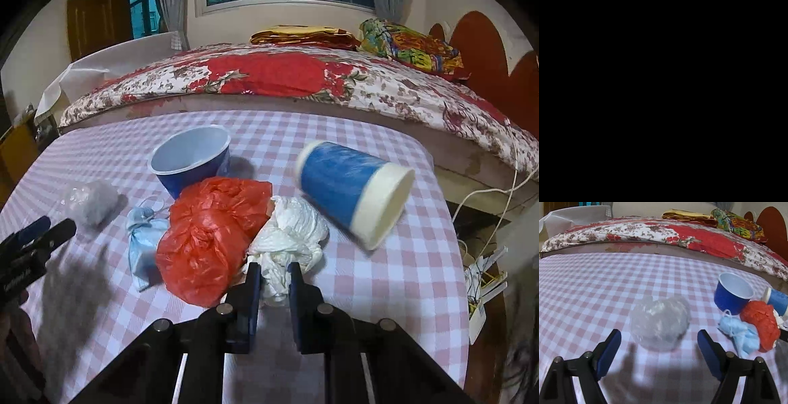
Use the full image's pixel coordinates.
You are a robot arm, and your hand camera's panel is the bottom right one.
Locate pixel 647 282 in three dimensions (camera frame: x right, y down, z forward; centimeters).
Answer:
(-3.6, -4.5, 25.4)

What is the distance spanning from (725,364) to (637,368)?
10.3cm

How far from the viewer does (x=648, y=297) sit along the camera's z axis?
22.1 cm

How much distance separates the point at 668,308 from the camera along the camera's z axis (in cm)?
13.3

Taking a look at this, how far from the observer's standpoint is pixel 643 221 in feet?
1.655

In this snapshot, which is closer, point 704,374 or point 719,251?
point 704,374

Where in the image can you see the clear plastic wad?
[659, 320]

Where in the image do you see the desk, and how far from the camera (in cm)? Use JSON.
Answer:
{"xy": [585, 284], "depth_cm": 23.3}

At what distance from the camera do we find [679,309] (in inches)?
5.42

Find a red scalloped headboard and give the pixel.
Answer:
[779,233]

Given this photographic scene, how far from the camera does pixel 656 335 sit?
0.414ft

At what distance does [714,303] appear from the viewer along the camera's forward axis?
0.221m

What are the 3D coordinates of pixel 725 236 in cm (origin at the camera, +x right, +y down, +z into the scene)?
(31.1, -32.1, 44.4)

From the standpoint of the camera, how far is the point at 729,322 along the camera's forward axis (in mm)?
154

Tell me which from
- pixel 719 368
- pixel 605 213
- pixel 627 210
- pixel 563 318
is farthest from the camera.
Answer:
pixel 627 210

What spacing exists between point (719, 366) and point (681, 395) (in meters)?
0.077

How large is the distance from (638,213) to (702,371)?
212.0 centimetres

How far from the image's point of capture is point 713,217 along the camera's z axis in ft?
2.447

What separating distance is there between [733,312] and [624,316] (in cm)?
19.8

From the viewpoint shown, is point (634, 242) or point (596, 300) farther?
point (634, 242)
